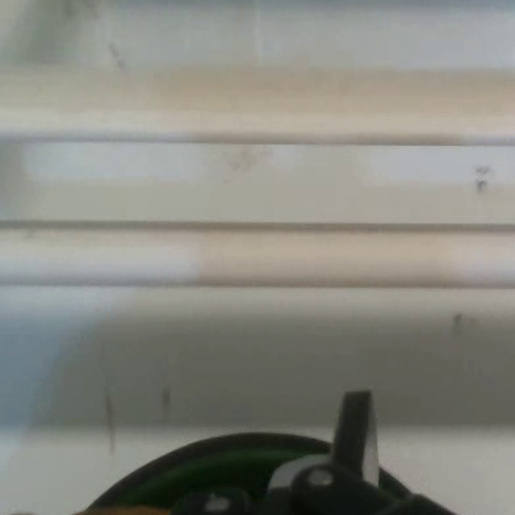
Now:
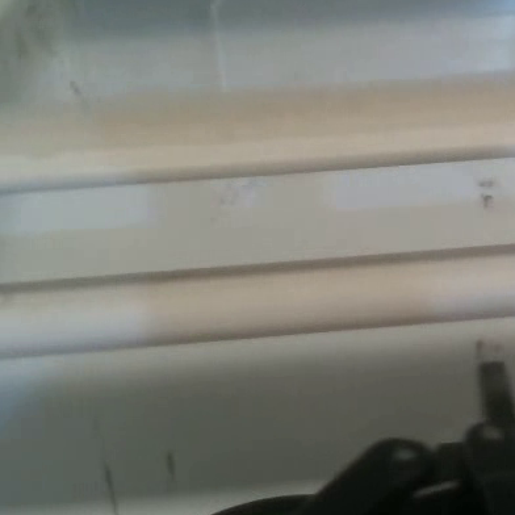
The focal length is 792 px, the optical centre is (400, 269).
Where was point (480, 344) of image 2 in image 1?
[458, 317]
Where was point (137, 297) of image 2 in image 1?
[137, 236]
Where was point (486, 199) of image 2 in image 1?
[480, 184]
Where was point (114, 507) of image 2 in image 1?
[111, 432]
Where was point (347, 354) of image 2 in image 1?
[336, 314]
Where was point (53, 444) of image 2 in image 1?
[62, 371]
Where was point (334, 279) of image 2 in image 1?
[309, 235]
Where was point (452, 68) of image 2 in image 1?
[462, 58]
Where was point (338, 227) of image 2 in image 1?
[340, 198]
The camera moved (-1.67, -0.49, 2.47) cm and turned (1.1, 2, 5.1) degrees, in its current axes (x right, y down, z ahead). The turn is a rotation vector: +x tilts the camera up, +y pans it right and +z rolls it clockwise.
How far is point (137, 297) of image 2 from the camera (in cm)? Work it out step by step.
Match in image 1: (137, 236)
Lens distortion: small
With the camera's turn undone = (137, 236) rotated by (-1.1, -2, -5.1) degrees = (105, 276)
Shift in x = 105 - 137 = -32 px
Pixels from centre = 105 - 400 = -295 px
Depth = (focal length * move right - pixels from centre * move ahead) / shift = (792 * (-1.67) - (-295) * 2.47) / (-32) = (-1322.64 - (-728.65)) / (-32) = -593.99 / (-32) = 18.6 cm
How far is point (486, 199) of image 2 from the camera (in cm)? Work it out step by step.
Match in image 1: (480, 184)
Lens distortion: small
With the camera's turn undone = (480, 184) rotated by (-1.1, -2, -5.1) degrees = (445, 194)
Shift in x = 445 - 486 = -41 px
Pixels from centre = 445 - 400 = 45 px
Depth = (focal length * move right - pixels from centre * move ahead) / shift = (792 * (-1.67) - 45 * 2.47) / (-41) = (-1322.64 - 111.15) / (-41) = -1433.79 / (-41) = 35.0 cm
